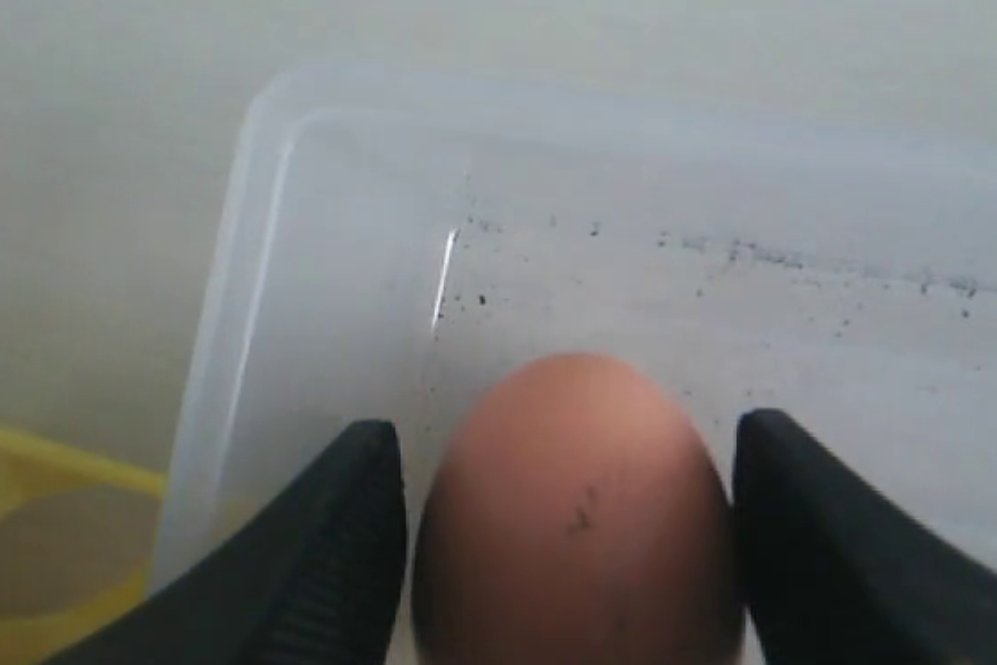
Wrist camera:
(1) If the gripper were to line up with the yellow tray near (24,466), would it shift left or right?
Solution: left
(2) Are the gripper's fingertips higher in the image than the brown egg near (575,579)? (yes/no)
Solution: yes
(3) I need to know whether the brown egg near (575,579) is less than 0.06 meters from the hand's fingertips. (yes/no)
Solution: yes
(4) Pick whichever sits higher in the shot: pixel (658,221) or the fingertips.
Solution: pixel (658,221)
